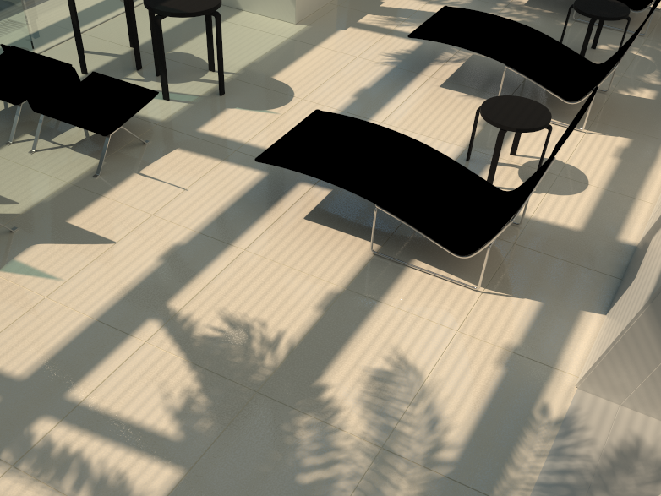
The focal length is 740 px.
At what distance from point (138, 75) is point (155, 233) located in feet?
8.64

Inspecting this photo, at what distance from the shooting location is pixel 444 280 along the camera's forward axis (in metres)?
5.22

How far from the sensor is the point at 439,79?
308 inches

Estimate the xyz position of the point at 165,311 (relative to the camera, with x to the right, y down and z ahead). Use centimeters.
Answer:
(-108, 41, 480)

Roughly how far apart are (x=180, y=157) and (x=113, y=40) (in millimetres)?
2493

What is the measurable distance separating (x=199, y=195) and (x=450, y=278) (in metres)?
2.08

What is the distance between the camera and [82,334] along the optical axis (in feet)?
15.0

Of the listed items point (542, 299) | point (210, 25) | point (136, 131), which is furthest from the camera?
point (210, 25)

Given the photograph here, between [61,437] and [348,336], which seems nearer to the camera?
[61,437]

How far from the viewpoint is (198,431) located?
13.1 feet

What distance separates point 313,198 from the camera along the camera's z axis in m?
5.98

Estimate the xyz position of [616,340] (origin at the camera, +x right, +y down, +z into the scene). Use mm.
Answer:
(1603, 514, 4149)

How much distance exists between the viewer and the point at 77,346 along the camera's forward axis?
14.7 ft

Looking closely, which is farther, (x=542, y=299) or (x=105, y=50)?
(x=105, y=50)

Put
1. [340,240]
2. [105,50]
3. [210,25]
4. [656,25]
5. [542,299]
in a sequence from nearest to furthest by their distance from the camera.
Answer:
[542,299], [340,240], [210,25], [105,50], [656,25]

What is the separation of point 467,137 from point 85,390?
4.18m

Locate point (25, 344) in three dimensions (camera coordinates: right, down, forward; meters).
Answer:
(-1.88, 0.58, 4.48)

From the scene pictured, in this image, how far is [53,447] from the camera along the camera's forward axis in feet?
12.6

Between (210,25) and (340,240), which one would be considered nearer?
(340,240)

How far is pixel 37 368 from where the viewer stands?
14.2ft

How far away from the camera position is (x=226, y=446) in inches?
154

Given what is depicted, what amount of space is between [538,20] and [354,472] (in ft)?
22.7

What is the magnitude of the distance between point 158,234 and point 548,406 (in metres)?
2.99
